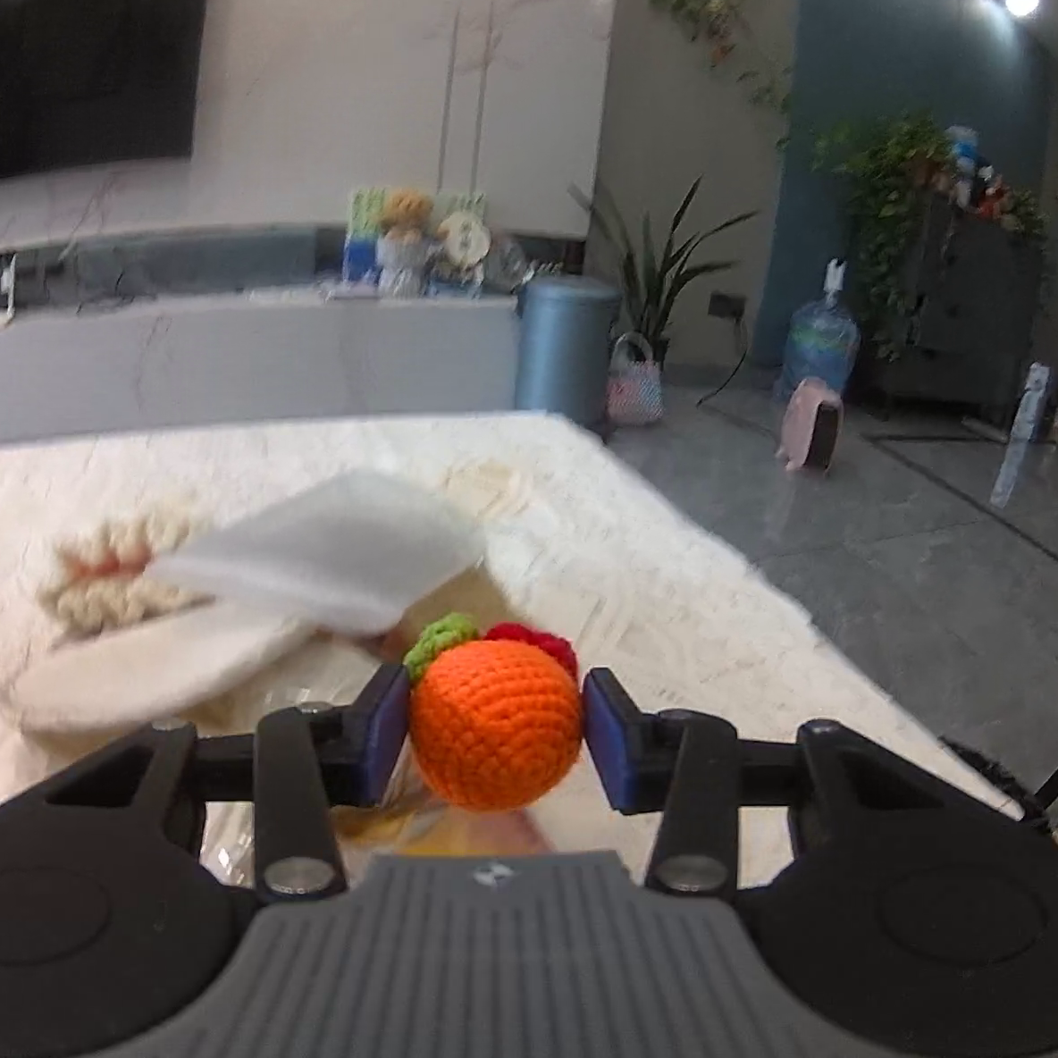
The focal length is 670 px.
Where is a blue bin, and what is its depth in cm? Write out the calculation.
Pixel: (570, 314)
Opposite edges: (520, 343), (609, 355)
Apparent size = √((609 - 520)² + (355 - 343)²) = 90 px
True size ≈ 22.2 cm
Distance = focal length · true size / apparent size = 670 · 22.2 / 90 = 165.3 cm
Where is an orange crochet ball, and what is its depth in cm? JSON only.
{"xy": [496, 712], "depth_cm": 10.4}
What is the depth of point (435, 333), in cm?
163.1
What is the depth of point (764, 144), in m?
1.901
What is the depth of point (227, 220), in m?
1.524
